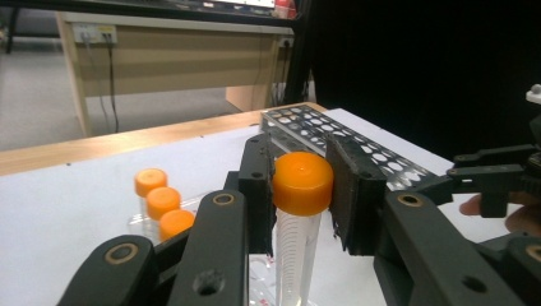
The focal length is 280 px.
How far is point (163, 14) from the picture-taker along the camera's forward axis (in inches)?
48.50

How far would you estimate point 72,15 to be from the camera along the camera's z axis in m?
1.19

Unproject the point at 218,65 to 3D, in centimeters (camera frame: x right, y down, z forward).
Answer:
(-30.9, -52.5, 166.0)

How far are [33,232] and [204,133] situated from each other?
1.031 ft

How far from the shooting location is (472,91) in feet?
3.12

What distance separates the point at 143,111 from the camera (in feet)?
6.82

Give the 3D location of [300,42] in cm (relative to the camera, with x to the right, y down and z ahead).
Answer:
(16.9, -61.9, 154.9)

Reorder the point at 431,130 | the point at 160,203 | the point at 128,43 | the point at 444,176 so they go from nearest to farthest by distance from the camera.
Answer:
the point at 160,203 → the point at 444,176 → the point at 431,130 → the point at 128,43

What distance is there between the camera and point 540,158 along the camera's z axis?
0.20 metres

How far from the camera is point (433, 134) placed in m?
1.09

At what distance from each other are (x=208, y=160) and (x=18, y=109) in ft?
7.14

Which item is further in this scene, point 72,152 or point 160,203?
point 72,152

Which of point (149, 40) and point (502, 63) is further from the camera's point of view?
point (149, 40)

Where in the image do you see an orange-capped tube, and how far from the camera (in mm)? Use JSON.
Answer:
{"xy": [303, 185], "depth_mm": 94}

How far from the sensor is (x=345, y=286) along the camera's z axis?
0.908 ft

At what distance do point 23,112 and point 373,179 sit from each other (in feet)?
7.99

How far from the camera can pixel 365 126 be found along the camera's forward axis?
651 mm
